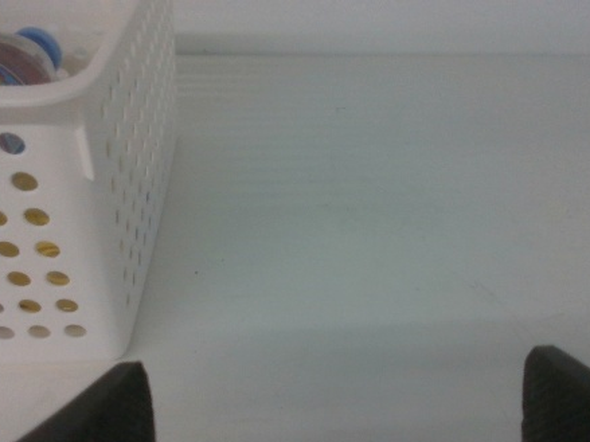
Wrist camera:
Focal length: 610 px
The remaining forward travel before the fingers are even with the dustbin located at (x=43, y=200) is 12 cm.
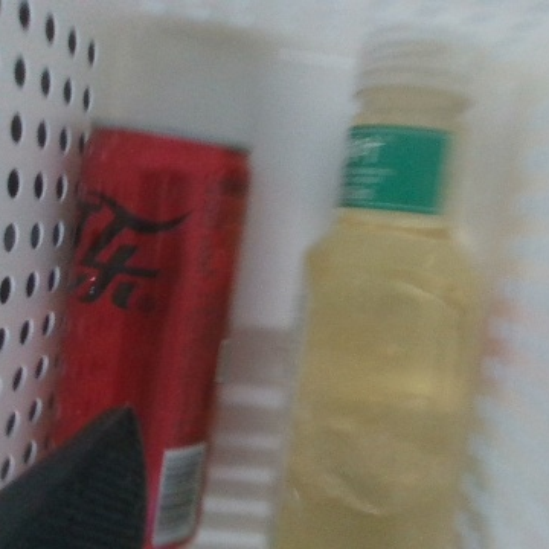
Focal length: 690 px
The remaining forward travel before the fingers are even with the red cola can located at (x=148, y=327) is 11 cm.
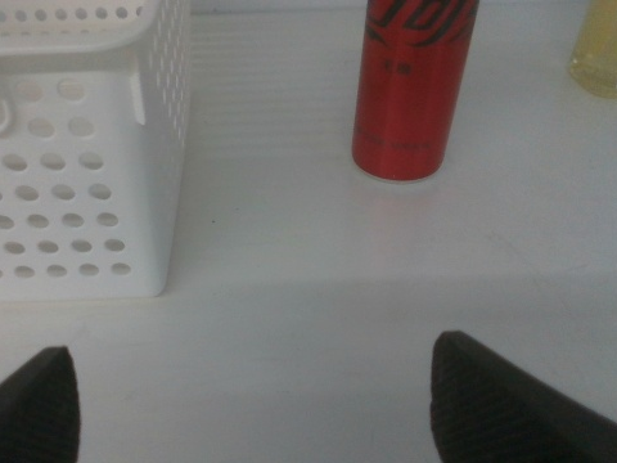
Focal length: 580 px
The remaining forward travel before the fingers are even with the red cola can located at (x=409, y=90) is 21 cm.
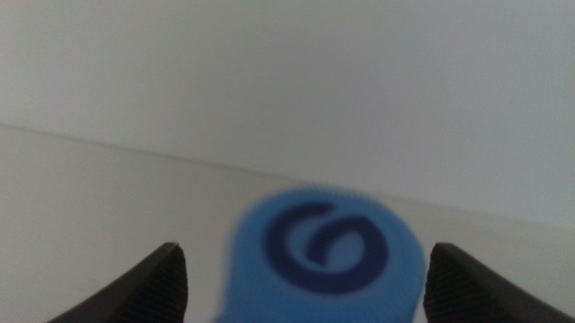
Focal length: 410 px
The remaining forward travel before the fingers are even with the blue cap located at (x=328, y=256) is 14 cm.
